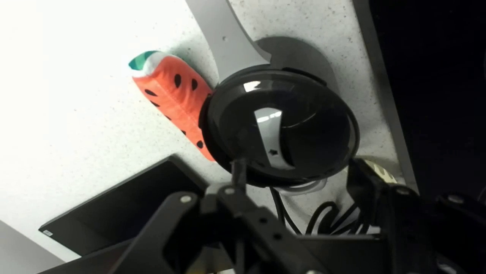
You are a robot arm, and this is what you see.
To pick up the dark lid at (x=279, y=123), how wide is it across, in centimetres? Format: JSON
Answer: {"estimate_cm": 11.1}
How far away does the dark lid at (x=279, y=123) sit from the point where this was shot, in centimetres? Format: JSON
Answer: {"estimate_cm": 18.6}
